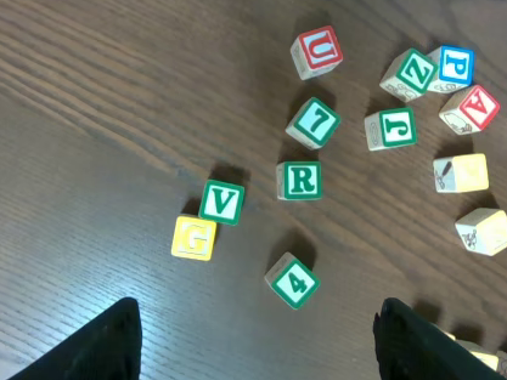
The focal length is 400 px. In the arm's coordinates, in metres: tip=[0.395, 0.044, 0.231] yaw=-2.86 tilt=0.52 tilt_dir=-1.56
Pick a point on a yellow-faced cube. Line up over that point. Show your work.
Yellow-faced cube: at (192, 242)
Spot straight below the gripper: (212, 237)
Offset right in the image ≈ -0.015 m
Offset up in the image ≈ -0.004 m
Image right, in the arm's axes = (cos(yaw), sin(yaw)) = (cos(-2.86), sin(-2.86)) = (-0.961, -0.278)
Image up, in the arm's axes = (-sin(yaw), cos(yaw)) = (0.278, -0.961)
Move = offset right * image right + offset up * image up = -0.015 * (-0.961, -0.278) + (-0.004) * (0.278, -0.961) = (0.013, 0.008) m
Target = tip + move = (0.395, 0.044) + (0.013, 0.008) = (0.408, 0.052) m
Distance to move = sqrt(0.013^2 + 0.008^2) = 0.015 m
Lined up before the move (within 0.02 m)? 0.015 < 0.02, so yes
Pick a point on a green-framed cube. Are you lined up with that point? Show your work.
Green-framed cube: at (224, 194)
Spot straight below the gripper: (212, 237)
Offset right in the image ≈ 0.008 m
Offset up in the image ≈ 0.032 m
Image right, in the arm's axes = (cos(yaw), sin(yaw)) = (cos(-2.86), sin(-2.86)) = (-0.961, -0.278)
Image up, in the arm's axes = (-sin(yaw), cos(yaw)) = (0.278, -0.961)
Move = offset right * image right + offset up * image up = 0.008 * (-0.961, -0.278) + 0.032 * (0.278, -0.961) = (0.001, -0.033) m
Target = tip + move = (0.395, 0.044) + (0.001, -0.033) = (0.396, 0.011) m
Distance to move = sqrt(0.001^2 + (-0.033)^2) = 0.033 m
Lined up (within 0.02 m)? 0.033 >= 0.02, so no
